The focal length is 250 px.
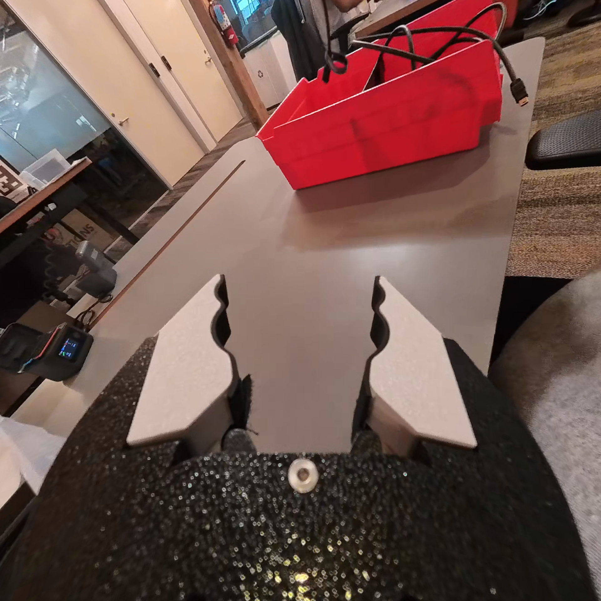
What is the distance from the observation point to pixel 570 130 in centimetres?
27.2

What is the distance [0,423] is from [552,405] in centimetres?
42.6

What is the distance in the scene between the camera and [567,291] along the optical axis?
0.812 ft

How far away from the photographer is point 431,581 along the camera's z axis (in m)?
0.038

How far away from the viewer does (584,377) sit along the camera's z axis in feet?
0.566

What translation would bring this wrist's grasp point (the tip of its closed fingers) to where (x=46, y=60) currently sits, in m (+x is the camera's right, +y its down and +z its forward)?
(-2.728, -2.565, 2.556)

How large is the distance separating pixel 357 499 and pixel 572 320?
0.279 m

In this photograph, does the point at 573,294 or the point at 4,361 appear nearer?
the point at 573,294

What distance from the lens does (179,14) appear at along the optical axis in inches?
142.13

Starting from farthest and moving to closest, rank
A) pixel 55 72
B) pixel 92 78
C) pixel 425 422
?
pixel 92 78 > pixel 55 72 > pixel 425 422

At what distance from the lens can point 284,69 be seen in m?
3.625

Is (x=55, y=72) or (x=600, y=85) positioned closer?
(x=600, y=85)

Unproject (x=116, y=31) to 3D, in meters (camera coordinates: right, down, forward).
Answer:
(-2.264, -3.314, 3.110)

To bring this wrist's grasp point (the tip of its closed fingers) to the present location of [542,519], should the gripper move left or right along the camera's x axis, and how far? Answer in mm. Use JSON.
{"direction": "right", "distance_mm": 45}

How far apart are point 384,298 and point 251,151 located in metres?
0.745

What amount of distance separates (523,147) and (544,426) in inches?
11.07

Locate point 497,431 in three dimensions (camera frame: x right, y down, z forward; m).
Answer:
(0.048, 0.032, 0.061)

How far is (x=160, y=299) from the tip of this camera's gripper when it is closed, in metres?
0.356

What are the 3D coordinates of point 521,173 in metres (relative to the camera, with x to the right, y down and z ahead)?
(0.220, -0.126, 0.252)

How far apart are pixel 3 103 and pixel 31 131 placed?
25.8 centimetres

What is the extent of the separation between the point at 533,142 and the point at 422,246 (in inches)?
7.86

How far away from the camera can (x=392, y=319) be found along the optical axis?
0.098 meters

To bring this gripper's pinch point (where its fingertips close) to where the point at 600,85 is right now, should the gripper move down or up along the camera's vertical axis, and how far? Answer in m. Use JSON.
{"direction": "up", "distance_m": 1.080}

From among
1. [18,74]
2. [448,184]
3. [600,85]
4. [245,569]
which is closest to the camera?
[245,569]

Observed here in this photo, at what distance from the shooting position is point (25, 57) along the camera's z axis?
2595 mm

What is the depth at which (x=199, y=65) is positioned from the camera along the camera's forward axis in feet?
12.946

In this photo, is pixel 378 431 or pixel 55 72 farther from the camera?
pixel 55 72
